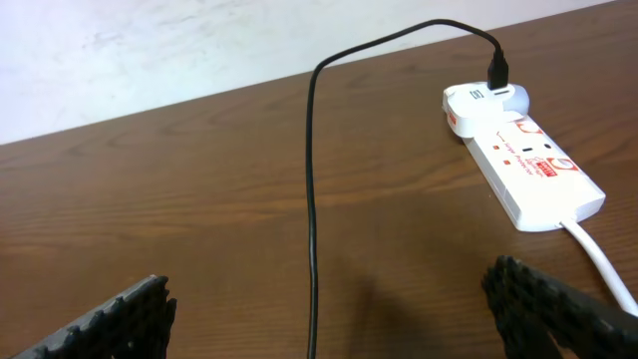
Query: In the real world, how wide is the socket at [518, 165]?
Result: 2.8 in.
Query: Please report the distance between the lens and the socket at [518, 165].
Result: 10.8 in.
